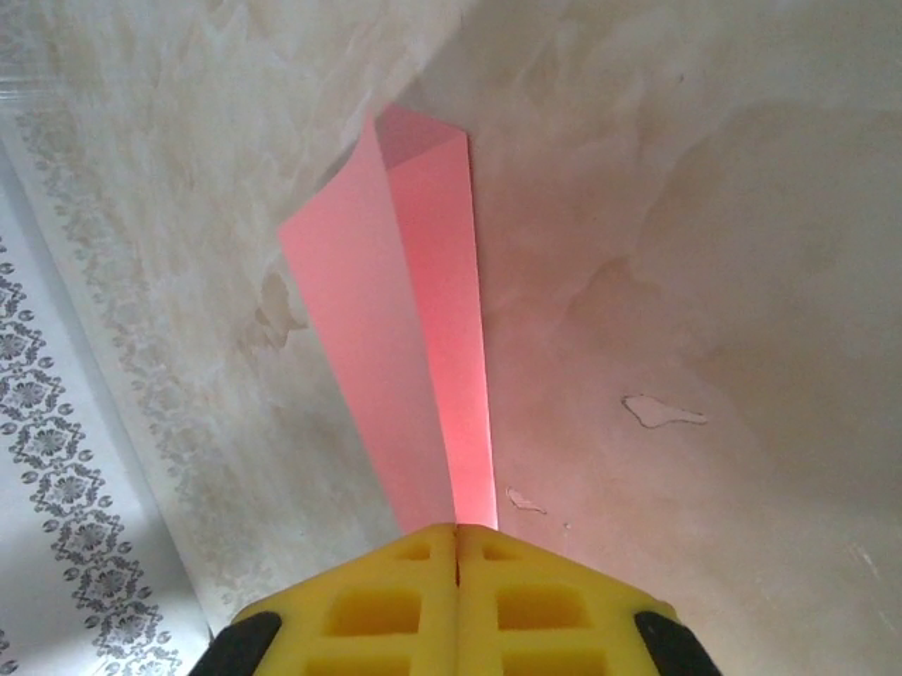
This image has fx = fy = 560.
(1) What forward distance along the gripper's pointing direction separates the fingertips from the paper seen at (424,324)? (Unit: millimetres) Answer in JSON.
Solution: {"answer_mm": 59}
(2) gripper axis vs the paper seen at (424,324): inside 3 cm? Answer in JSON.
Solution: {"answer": true}
